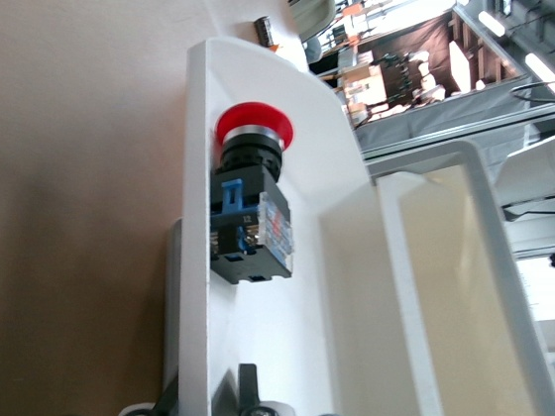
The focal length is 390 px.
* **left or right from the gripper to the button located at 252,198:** right
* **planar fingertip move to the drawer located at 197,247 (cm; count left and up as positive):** [+0.6, +6.2]
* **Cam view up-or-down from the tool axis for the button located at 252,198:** up
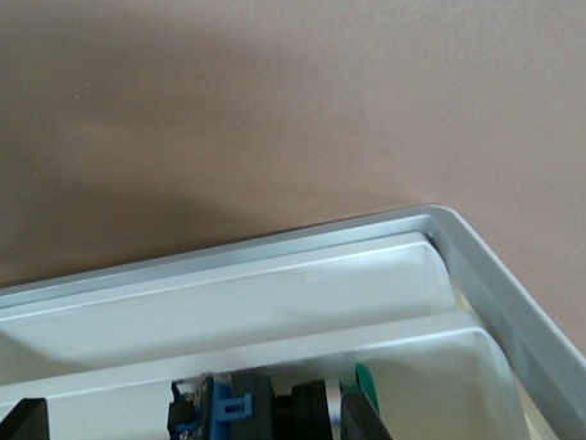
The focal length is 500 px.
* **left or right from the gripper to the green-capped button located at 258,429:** right
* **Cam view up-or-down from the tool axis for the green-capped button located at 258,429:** down
